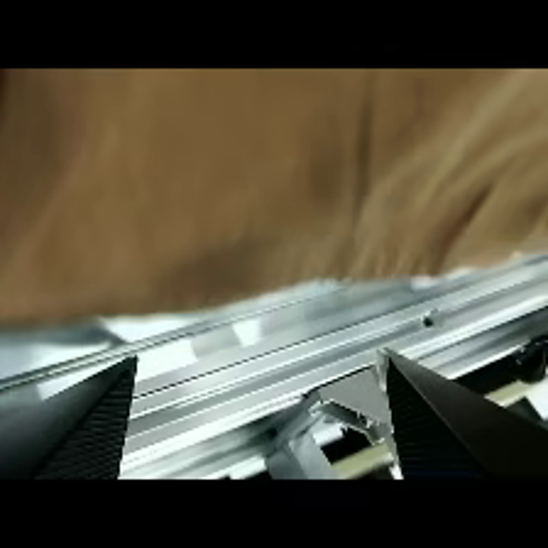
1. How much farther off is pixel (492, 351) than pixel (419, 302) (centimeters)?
It's 19.3 cm deeper.
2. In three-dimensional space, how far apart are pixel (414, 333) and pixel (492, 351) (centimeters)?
21.2 cm or so.
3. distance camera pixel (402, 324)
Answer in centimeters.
29.6 cm, roughly.
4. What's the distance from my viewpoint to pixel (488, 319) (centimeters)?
That's 32.0 cm.
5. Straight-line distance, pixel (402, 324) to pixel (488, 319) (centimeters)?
Estimated: 5.8 cm.
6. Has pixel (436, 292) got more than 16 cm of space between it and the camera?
yes
